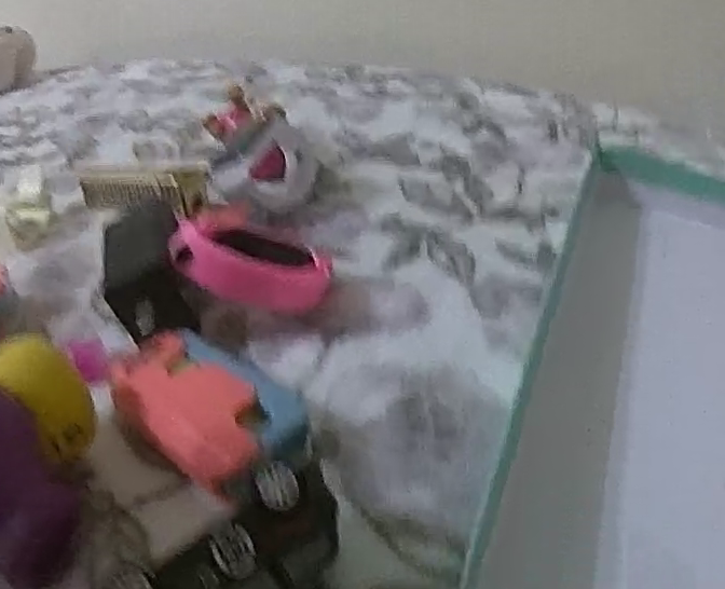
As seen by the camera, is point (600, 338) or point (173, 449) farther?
point (600, 338)

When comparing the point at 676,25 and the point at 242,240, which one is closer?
the point at 242,240

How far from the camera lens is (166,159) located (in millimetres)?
428

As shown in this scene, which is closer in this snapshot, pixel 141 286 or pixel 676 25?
pixel 141 286

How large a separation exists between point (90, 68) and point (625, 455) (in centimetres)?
76.7

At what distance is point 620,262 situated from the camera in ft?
0.949

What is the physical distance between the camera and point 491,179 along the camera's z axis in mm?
371

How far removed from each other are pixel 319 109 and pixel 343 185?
5.77 inches

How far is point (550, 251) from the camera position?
301 millimetres

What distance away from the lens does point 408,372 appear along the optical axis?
0.759 ft

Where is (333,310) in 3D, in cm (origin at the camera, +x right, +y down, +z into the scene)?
(-1.1, 0.6, 26.6)

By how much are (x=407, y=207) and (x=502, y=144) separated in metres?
0.113

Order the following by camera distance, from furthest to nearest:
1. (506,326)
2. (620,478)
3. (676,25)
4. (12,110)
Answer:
(12,110), (676,25), (506,326), (620,478)

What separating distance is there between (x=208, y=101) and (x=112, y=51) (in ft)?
1.123

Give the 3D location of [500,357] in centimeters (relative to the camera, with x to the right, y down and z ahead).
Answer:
(5.0, 2.2, 23.7)

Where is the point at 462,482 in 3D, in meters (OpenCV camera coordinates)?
(0.029, 0.055, 0.188)

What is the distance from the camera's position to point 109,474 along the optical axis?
19.9cm

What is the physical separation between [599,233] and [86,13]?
29.05 inches

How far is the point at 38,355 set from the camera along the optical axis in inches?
7.45

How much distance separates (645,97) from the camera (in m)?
0.526

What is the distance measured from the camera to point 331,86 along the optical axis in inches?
21.33

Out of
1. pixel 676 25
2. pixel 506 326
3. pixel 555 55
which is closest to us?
pixel 506 326

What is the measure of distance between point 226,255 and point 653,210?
22.7 cm
